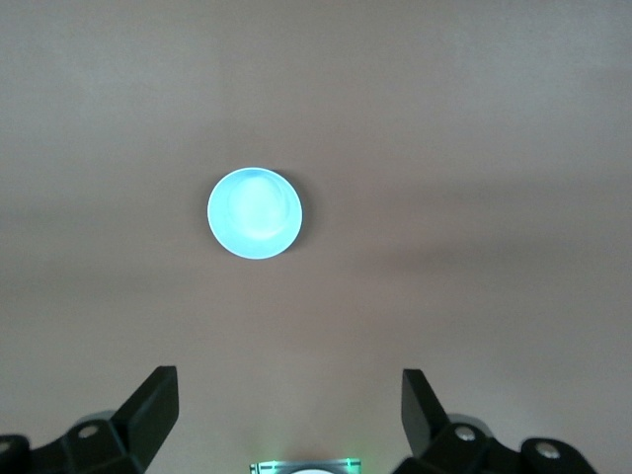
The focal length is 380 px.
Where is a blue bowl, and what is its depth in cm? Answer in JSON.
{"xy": [255, 212], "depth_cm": 52.6}
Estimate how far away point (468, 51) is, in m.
0.47
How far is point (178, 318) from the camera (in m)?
0.57
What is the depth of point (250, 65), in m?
0.47
